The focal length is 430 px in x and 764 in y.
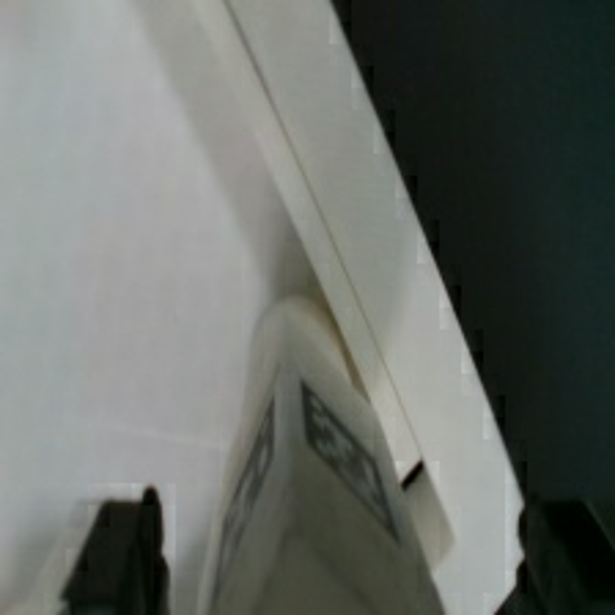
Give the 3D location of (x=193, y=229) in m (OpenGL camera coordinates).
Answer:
(-0.038, 0.013, -0.140)

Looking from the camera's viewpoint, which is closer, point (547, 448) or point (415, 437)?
point (415, 437)

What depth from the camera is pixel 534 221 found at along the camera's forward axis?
0.492ft

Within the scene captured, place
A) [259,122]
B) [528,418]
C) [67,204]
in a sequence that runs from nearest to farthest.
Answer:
1. [259,122]
2. [67,204]
3. [528,418]

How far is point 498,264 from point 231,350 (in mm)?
93

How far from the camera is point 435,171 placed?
14.6 centimetres

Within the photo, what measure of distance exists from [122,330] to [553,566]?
0.125 m

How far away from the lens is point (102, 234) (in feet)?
0.453

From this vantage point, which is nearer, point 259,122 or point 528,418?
point 259,122

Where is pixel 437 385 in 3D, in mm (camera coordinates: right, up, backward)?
(36, -13, -125)

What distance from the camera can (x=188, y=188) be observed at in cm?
13.8

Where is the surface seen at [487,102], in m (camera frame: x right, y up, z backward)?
(0.058, 0.037, -0.144)

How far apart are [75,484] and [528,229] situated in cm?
16.1

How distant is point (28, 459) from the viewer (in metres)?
0.144

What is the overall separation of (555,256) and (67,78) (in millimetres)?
164

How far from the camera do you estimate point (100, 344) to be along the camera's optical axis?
0.142 meters

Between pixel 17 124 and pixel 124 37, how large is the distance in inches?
1.43

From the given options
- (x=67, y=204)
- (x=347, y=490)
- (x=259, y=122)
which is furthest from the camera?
(x=67, y=204)

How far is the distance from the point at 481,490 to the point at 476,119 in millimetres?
67

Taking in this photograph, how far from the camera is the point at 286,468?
6.7 cm

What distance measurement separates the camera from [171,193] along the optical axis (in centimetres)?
13.8

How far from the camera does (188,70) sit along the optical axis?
13.5cm
